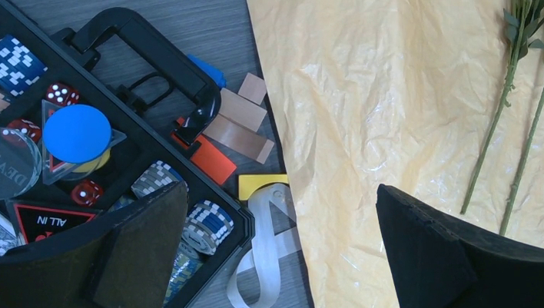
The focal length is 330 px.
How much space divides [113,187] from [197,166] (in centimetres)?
7.7

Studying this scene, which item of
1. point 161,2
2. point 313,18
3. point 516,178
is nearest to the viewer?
point 313,18

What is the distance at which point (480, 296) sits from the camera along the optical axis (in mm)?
69

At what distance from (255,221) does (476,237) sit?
254 millimetres

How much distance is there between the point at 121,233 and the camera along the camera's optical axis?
0.303 ft

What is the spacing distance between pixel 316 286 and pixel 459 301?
0.901 feet

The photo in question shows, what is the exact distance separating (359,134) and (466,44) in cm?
18.3

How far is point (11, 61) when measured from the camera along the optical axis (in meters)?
0.266

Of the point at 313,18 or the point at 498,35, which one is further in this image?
the point at 498,35

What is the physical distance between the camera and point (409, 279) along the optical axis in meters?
0.109

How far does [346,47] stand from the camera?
32.9 cm

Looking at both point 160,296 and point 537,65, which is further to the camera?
point 537,65

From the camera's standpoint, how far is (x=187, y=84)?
303 mm

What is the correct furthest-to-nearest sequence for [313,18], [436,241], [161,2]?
[161,2]
[313,18]
[436,241]

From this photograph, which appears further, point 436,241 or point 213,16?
point 213,16

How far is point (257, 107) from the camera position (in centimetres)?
33.0

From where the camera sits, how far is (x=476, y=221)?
376mm

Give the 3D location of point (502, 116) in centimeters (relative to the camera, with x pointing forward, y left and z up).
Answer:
(38.1, -27.6, 4.5)

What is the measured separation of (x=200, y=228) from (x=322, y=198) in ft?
0.400

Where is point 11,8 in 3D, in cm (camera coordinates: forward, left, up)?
(28.4, 21.8, 12.2)

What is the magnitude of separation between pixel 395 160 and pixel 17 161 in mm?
345

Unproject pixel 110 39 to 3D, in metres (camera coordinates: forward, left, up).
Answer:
(0.338, 0.163, 0.116)

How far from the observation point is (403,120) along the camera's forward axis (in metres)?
0.344
